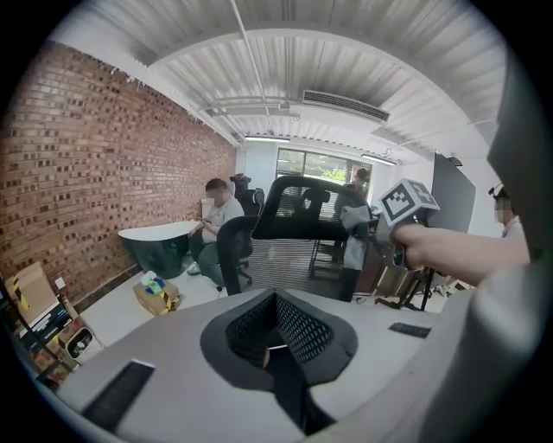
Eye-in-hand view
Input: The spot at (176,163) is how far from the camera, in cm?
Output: 170.0 cm.
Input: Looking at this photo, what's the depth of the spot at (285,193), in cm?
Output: 28.8 cm.
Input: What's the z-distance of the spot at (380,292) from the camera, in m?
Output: 1.153 m.
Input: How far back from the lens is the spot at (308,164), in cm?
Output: 394.8 cm.
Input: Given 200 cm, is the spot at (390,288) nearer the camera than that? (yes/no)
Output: Yes.
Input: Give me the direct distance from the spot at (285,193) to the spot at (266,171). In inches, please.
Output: 160.6 in.
